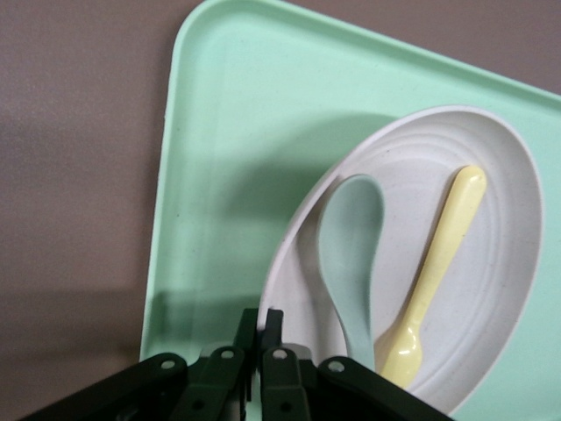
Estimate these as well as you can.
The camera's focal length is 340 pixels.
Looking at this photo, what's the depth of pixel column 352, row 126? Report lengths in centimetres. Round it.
Looks like 18 centimetres.
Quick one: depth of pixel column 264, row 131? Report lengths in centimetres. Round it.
That's 17 centimetres.
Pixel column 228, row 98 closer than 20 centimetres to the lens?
yes
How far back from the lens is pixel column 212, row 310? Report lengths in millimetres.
Pixel column 212, row 310 sits about 177 millimetres away.
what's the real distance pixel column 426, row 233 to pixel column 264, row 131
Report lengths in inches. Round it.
Close to 5 inches.
